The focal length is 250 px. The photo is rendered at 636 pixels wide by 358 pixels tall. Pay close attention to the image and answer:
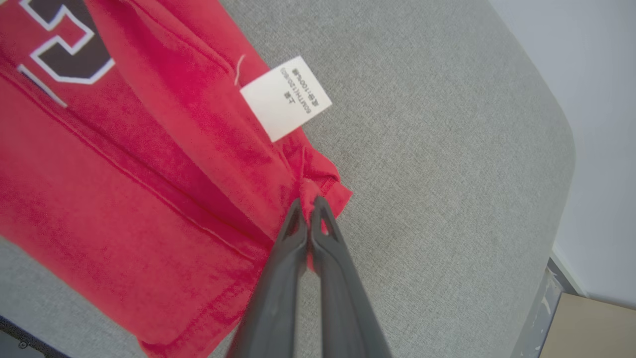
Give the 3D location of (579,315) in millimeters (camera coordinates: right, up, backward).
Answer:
(898, -408, -787)

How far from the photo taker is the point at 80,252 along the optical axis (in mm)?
120

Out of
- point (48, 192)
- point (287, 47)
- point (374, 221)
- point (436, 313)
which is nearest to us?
point (48, 192)

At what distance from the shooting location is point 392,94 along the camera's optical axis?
0.187 m

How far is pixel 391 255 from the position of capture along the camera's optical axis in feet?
0.612

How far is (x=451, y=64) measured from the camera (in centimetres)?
21.5

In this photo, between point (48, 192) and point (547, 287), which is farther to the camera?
point (547, 287)

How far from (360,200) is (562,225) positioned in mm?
778

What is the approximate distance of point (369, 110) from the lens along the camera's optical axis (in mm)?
179

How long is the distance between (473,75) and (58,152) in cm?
31.2

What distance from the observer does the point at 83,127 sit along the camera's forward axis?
0.390 ft

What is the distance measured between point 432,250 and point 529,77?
0.257m

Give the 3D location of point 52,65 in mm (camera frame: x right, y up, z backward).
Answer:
(-134, 66, -115)

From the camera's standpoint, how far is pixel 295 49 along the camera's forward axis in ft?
0.523

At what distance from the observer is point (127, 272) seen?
12.8 centimetres

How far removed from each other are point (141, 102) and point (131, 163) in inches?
1.31

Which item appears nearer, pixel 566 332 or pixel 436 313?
pixel 436 313

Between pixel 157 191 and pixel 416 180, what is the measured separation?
177 mm

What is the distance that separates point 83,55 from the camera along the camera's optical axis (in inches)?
4.69

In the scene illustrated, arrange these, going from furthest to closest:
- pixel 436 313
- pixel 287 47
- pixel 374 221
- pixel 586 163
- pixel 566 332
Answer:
pixel 566 332 > pixel 586 163 > pixel 436 313 > pixel 374 221 > pixel 287 47

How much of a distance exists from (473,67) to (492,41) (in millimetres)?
57

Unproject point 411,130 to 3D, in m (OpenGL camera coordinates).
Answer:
(0.073, 0.053, -0.193)

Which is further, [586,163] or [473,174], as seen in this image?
[586,163]
